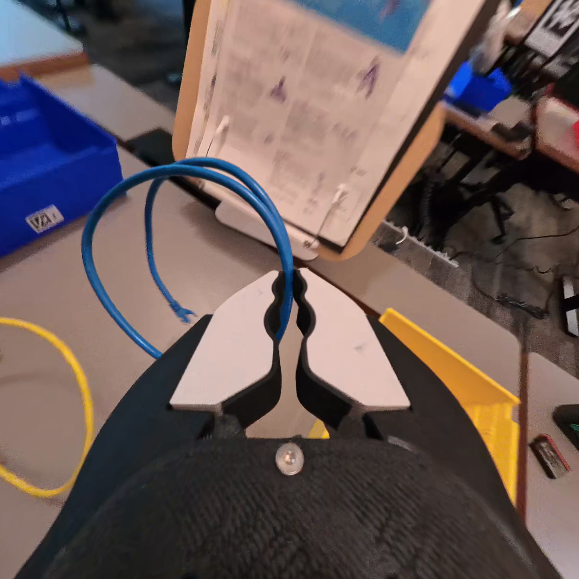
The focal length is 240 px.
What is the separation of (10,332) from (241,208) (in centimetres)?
34.6

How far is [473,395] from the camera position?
1.198 ft

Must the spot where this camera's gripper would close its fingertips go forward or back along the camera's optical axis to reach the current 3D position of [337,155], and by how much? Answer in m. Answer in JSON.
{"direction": "forward", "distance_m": 0.181}

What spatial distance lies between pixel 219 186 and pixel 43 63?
60.5cm

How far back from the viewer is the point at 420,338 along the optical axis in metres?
0.354

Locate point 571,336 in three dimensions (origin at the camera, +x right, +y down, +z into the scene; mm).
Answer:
(1928, 318, 1658)

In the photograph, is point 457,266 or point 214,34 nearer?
point 214,34

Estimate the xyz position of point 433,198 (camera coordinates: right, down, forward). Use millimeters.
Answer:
(1087, -687, 1829)

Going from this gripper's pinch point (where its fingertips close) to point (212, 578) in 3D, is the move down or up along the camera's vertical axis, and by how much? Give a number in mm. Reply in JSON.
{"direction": "down", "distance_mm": 52}

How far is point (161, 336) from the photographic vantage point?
35.9 cm

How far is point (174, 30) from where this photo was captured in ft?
7.898

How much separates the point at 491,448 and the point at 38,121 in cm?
88.8

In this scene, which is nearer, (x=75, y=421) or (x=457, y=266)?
(x=75, y=421)

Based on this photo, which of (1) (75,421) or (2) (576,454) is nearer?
(1) (75,421)

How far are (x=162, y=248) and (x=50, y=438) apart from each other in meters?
0.289

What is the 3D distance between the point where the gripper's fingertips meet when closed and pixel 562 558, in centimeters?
59.1

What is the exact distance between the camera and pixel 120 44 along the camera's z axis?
2.062m

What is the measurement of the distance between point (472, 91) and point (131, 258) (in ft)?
5.388

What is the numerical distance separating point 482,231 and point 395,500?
256.0 cm

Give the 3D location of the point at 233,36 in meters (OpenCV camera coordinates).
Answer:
(-0.069, -0.313, 0.301)

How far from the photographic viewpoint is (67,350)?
306mm

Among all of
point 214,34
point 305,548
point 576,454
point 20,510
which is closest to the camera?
point 305,548

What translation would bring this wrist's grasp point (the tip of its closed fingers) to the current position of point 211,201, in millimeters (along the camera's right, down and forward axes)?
(-164, -175, 362)

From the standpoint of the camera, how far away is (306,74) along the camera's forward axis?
297 millimetres

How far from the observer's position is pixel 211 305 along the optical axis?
400mm

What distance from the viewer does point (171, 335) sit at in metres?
0.363

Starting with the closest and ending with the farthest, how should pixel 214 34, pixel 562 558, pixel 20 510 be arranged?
1. pixel 20 510
2. pixel 214 34
3. pixel 562 558
